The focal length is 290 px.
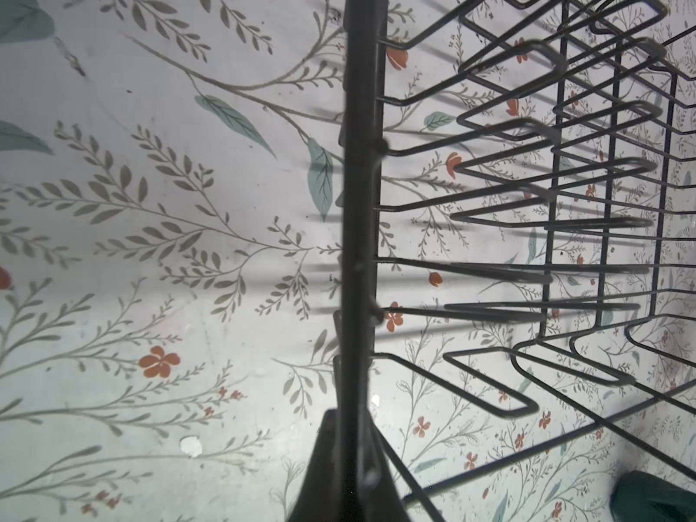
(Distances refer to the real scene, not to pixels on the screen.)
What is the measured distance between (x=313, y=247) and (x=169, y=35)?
4.30 inches

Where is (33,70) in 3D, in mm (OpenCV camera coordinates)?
(-119, -68, 111)

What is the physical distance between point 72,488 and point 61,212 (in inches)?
4.29

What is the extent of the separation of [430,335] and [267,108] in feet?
0.534

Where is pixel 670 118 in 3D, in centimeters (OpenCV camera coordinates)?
(35.9, -14.8, 32.2)

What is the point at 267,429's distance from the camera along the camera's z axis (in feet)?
0.520

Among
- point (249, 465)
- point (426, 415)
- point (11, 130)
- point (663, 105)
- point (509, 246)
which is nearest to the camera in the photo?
point (11, 130)

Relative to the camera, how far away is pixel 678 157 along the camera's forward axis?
0.335m

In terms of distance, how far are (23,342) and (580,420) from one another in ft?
1.376

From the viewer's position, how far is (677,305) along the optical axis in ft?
1.226

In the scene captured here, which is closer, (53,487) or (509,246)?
(53,487)

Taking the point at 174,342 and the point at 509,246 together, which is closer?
the point at 174,342

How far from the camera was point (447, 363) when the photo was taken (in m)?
0.210

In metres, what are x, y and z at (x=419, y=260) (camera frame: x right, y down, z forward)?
(0.046, 0.000, 0.193)

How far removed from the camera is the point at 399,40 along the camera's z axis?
0.176 meters

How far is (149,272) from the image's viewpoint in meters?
0.131

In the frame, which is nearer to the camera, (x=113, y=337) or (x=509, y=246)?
(x=113, y=337)

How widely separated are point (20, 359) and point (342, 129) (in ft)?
0.560

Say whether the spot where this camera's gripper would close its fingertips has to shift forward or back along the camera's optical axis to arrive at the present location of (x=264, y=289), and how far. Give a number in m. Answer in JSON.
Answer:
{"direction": "forward", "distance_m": 0.058}

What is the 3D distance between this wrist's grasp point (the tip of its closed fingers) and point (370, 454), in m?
0.027

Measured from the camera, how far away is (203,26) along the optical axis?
0.133 metres

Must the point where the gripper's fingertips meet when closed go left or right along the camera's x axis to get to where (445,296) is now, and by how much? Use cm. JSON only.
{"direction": "right", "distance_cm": 6.8}

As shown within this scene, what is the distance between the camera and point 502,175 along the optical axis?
0.721ft

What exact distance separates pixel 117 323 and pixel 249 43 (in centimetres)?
13.5

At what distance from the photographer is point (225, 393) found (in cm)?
14.8

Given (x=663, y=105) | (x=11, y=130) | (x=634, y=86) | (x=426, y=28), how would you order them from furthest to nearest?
(x=663, y=105), (x=634, y=86), (x=426, y=28), (x=11, y=130)

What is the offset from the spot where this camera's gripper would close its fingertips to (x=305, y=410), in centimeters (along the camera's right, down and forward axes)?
(-2.4, 2.9, 7.2)
